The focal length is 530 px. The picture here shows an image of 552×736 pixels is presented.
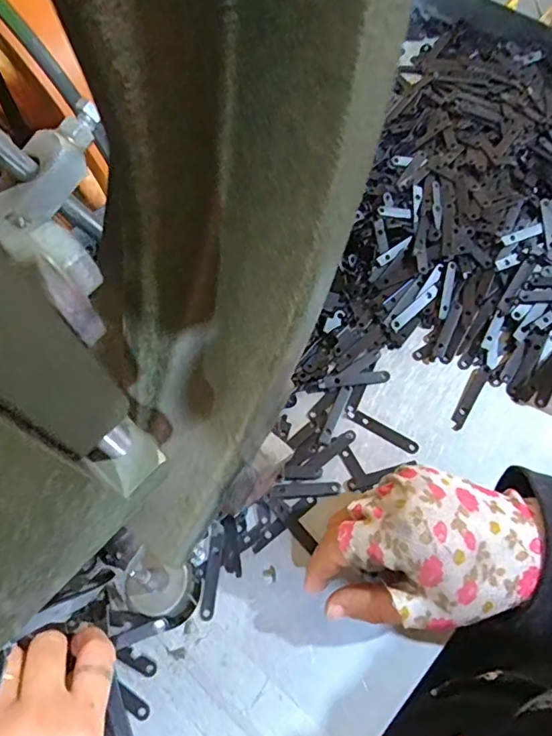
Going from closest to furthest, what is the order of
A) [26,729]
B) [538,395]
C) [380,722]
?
[26,729]
[380,722]
[538,395]

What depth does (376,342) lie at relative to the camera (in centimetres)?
40.6

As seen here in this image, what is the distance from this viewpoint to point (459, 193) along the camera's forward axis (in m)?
0.437

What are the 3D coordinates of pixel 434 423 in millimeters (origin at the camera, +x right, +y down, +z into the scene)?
(114, 40, 379)

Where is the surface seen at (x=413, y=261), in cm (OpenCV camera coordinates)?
(11.0, -8.5, 42.3)

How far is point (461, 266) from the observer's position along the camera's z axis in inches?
16.58

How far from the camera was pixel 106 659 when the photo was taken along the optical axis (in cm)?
28.0

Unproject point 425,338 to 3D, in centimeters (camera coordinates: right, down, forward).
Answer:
(11.5, -2.2, 40.6)

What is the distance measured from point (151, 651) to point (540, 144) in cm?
49.4

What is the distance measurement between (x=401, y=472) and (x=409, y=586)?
0.061 metres

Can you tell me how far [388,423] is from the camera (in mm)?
378

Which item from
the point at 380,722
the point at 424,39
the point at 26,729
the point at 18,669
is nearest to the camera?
the point at 26,729

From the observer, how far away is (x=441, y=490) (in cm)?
28.2

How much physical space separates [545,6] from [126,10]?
2.106 meters

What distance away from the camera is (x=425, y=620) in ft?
0.881

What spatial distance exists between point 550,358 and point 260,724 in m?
0.310

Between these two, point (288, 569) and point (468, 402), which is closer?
point (288, 569)

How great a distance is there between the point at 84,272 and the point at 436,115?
0.479m

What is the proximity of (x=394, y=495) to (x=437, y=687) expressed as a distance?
25.1 cm

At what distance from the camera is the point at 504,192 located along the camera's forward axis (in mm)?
433

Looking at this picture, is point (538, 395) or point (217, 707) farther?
point (538, 395)

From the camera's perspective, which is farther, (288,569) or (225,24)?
(288,569)

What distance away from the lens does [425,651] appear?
31.4 cm
